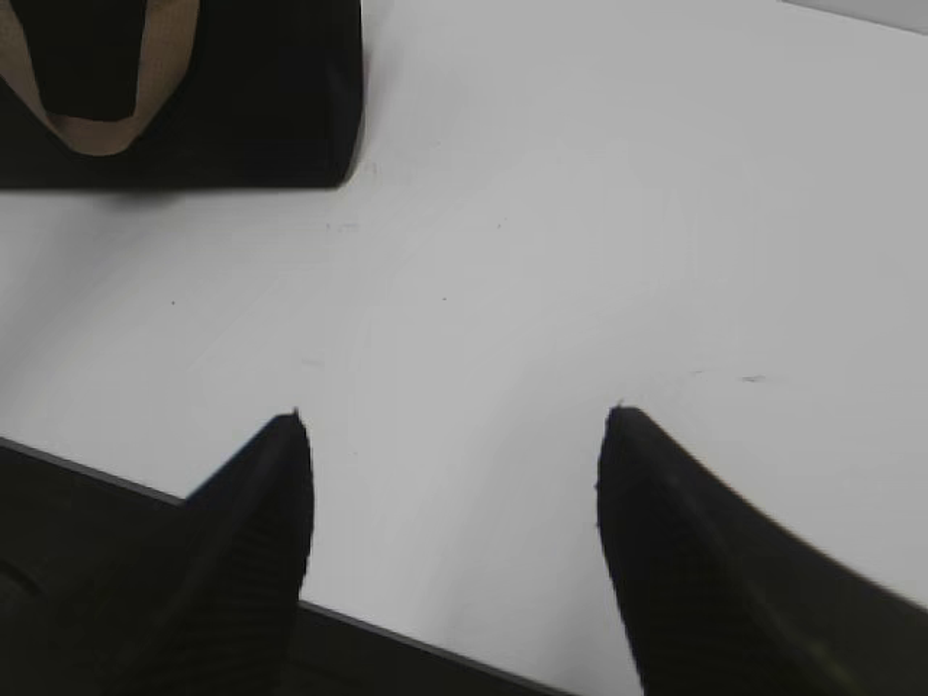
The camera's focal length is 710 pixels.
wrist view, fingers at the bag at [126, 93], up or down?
Up

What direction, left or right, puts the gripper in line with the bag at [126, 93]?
Left

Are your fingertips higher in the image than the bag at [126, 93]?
Nope

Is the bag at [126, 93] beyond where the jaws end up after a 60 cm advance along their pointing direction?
Nope

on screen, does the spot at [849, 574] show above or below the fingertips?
Below

